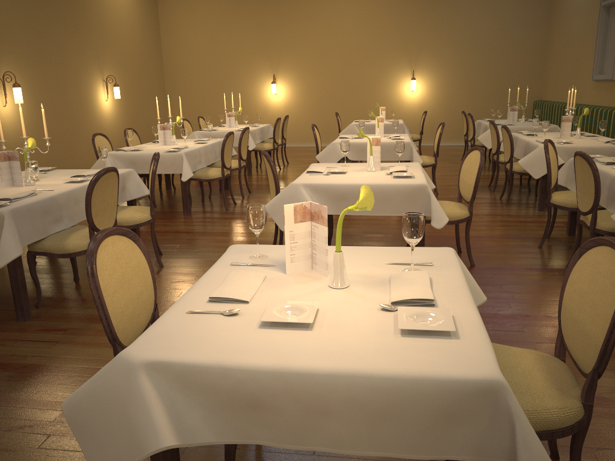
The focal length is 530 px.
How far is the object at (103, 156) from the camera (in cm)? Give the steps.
Edge pixels: (98, 146), (104, 167)
True size ≈ 19.9 cm
Apparent size = √((104 − 98)² + (167 − 146)²) = 22 px
Depth = focal length × true size / apparent size = 530 × 19.9 / 22 = 479.4 cm
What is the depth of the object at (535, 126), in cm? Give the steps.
Edge pixels: (535, 118), (535, 136)
True size ≈ 23.2 cm
Apparent size = 136 − 118 = 18 px
Depth = focal length × true size / apparent size = 530 × 23.2 / 18 = 683.1 cm
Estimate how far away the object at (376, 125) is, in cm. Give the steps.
Edge pixels: (373, 112), (380, 137)
True size ≈ 35.9 cm
Apparent size = √((380 − 373)² + (137 − 112)²) = 26 px
Depth = focal length × true size / apparent size = 530 × 35.9 / 26 = 731.8 cm
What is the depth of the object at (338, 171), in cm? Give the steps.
Edge pixels: (327, 170), (347, 171)
True size ≈ 16.1 cm
Apparent size = √((347 − 327)² + (171 − 170)²) = 20 px
Depth = focal length × true size / apparent size = 530 × 16.1 / 20 = 426.6 cm
